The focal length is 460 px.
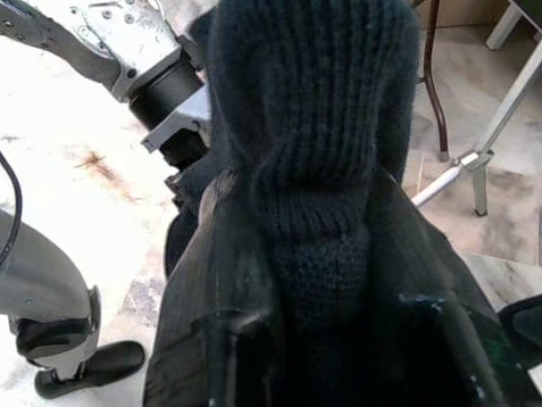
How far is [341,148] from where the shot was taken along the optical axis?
6.2 centimetres

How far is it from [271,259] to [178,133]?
0.244 meters

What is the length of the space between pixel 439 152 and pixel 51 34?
3.743ft

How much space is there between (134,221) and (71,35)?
778mm

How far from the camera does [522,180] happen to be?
1.231 metres

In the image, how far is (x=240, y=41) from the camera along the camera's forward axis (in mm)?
61

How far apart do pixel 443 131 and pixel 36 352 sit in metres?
1.054

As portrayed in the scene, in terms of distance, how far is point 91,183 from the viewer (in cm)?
102.8

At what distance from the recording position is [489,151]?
36.05 inches

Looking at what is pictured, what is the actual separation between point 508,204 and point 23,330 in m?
1.128

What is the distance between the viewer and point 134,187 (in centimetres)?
104.1

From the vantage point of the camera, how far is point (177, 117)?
0.924 feet

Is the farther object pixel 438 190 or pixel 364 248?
pixel 438 190

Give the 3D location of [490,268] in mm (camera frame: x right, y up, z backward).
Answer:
(515, -153, -1072)

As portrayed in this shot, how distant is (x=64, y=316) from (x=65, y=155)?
0.667m

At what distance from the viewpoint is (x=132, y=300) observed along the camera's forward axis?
91.9 centimetres

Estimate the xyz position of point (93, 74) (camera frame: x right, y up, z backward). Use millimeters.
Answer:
(-108, 79, -278)

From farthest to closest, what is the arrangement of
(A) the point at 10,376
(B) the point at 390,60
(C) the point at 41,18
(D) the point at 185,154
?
(A) the point at 10,376, (D) the point at 185,154, (C) the point at 41,18, (B) the point at 390,60

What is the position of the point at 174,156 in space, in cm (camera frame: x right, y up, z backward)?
(-6.4, 3.2, -30.5)

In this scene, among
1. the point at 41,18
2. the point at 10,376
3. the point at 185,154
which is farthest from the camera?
the point at 10,376

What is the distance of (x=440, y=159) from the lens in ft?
4.030

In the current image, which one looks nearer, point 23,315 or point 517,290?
point 23,315

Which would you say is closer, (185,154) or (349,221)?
(349,221)
